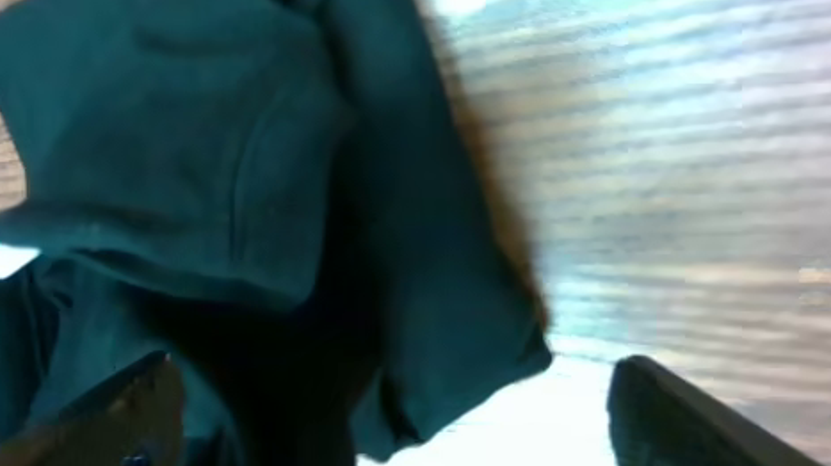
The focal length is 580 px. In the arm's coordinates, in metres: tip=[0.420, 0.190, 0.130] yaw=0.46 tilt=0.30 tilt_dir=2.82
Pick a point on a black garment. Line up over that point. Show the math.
Black garment: at (189, 123)
Spot straight below the gripper: (468, 195)
Error right in the image ~ -0.086 m
Error up in the image ~ 0.030 m
Image right, in the arm's axes = (cos(yaw), sin(yaw)) = (cos(0.46), sin(0.46)) = (0.896, 0.444)
Image up, in the arm's axes = (-sin(yaw), cos(yaw)) = (-0.444, 0.896)
Move = error right * image right + error up * image up = -0.086 * (0.896, 0.444) + 0.030 * (-0.444, 0.896) = (-0.090, -0.011) m
Goal = tip + move = (0.420, 0.190) + (-0.090, -0.011) = (0.330, 0.179) m
Distance to move = sqrt((-0.090)**2 + (-0.011)**2) = 0.091 m
Lined up before the move (within 0.02 m)? 0.091 >= 0.02, so no
